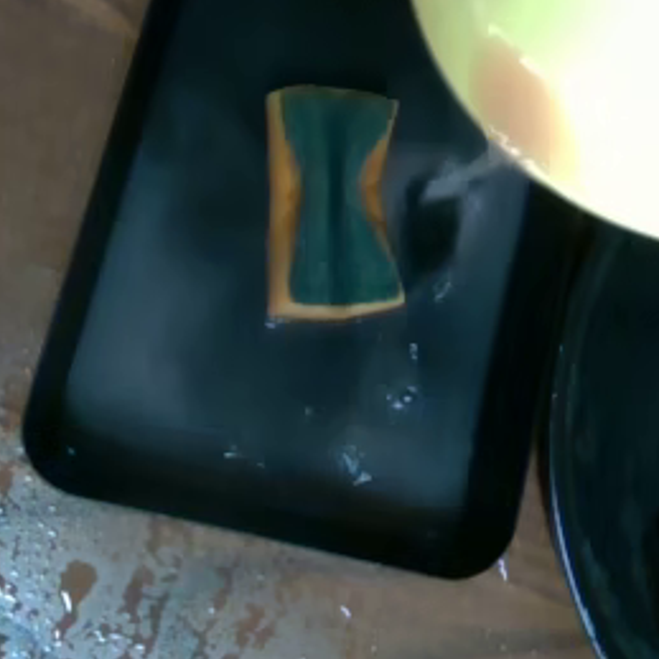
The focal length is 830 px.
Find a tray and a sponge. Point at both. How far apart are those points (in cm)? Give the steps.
Tray: pixel (332, 436), depth ≈ 34.3 cm
Sponge: pixel (332, 273), depth ≈ 32.1 cm
Gap across the image ≈ 6.9 cm
Depth gap = 34.3 - 32.1 = 2.2 cm
Straight-line distance = √(gap across the image² + depth gap²) = √(6.9² + 2.2²) = 7.2 cm
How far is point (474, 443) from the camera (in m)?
0.352
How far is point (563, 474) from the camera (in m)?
0.350
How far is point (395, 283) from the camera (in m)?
0.330
